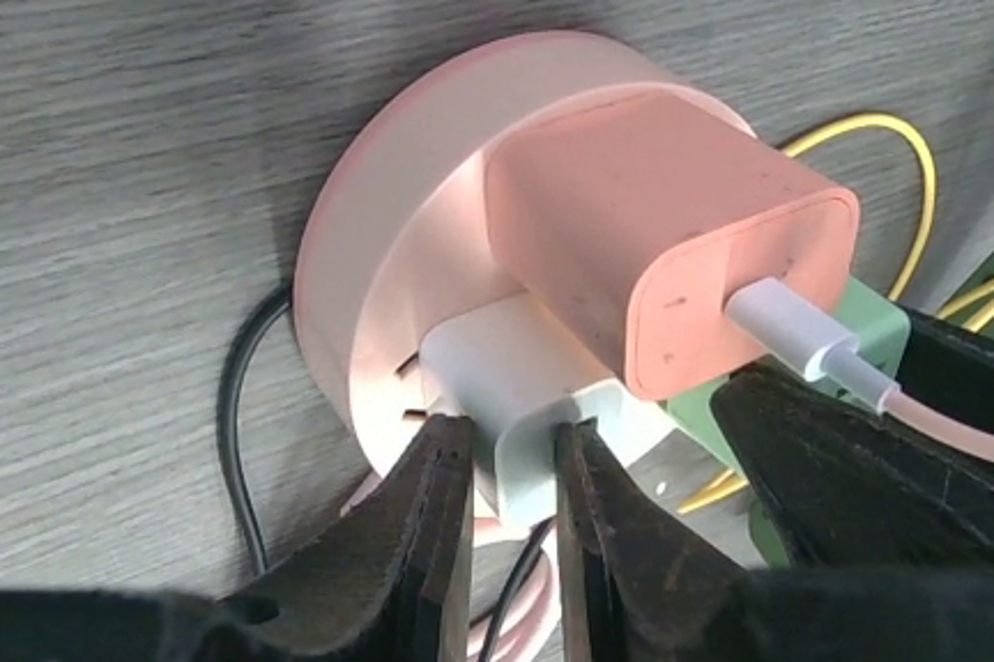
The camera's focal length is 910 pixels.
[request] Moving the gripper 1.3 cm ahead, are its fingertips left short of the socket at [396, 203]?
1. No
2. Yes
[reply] 2. Yes
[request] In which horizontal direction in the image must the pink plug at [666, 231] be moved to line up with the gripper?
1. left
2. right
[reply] 1. left
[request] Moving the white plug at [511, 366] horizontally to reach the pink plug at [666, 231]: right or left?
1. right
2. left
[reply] 1. right
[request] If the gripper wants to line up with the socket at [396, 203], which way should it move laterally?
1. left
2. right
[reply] 1. left
